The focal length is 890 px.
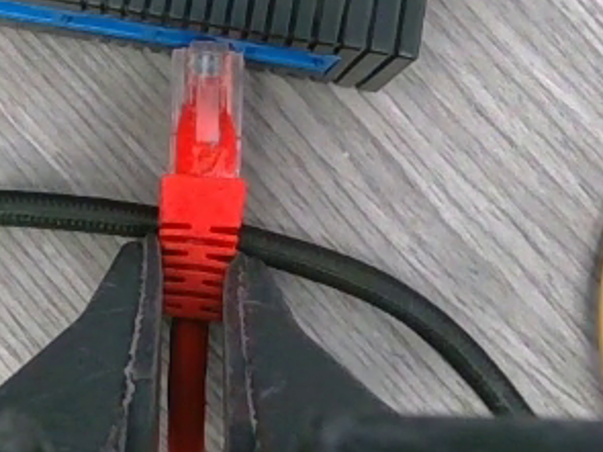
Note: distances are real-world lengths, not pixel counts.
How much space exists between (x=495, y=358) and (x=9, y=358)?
0.278 ft

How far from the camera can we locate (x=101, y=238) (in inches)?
5.92

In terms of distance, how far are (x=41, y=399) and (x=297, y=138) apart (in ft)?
0.27

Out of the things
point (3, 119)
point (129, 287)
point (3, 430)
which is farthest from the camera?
point (3, 119)

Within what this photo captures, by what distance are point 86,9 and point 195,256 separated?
1.57 inches

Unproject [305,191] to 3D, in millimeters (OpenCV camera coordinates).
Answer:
(0, -6, 156)

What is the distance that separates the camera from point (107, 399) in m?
0.08

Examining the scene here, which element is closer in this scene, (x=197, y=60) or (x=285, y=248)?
(x=197, y=60)

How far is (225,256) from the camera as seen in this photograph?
132 millimetres

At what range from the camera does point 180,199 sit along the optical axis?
12.6 centimetres

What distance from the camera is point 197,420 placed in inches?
4.92

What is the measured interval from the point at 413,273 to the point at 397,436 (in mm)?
125

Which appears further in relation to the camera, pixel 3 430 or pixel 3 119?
pixel 3 119

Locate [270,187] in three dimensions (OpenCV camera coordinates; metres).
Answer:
(-0.006, -0.007, 0.155)

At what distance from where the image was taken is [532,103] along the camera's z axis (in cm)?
16.3

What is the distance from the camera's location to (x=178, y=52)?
0.436 feet

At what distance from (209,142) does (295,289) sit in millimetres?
38

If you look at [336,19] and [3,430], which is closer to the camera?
[3,430]

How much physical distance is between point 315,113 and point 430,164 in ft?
0.07

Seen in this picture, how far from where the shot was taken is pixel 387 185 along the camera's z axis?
0.16 meters

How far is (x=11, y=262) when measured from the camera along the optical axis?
14.8 centimetres

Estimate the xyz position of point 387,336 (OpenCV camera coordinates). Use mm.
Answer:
(14, 19, 159)

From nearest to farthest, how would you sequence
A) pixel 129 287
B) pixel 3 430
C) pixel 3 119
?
pixel 3 430, pixel 129 287, pixel 3 119
